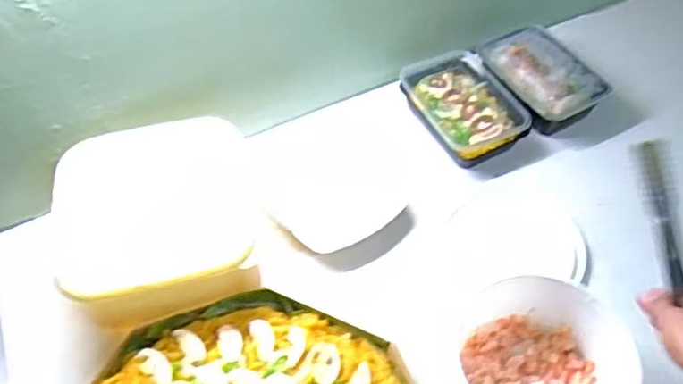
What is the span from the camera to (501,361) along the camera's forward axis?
61.5 centimetres

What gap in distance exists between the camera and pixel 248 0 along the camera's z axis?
2.194ft

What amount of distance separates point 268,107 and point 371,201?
0.638ft

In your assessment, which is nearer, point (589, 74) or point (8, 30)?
point (8, 30)

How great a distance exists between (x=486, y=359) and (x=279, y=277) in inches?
9.65

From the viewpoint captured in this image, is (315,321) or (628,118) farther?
(628,118)

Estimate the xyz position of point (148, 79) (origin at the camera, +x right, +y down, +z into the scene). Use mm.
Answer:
(-224, -131, 684)

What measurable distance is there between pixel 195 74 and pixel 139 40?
8.6 cm

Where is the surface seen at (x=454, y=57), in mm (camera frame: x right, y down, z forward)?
(168, -200, 871)

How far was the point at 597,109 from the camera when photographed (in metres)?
0.806

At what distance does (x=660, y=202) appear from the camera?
0.500m

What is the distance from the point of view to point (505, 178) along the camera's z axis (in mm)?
779

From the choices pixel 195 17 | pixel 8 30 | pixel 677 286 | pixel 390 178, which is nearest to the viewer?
pixel 677 286

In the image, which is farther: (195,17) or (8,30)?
(195,17)

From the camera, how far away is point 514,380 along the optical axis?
0.591 m

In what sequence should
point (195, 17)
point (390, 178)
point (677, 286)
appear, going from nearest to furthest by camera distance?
point (677, 286) → point (195, 17) → point (390, 178)

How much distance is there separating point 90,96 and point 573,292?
55.8 cm

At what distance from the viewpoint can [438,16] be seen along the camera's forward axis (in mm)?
904

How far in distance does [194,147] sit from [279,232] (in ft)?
0.518

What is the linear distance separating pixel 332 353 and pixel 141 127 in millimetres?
356

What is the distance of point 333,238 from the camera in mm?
706

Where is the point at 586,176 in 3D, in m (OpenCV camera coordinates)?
(0.323, -0.021, 0.774)

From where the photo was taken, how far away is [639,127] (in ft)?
2.624
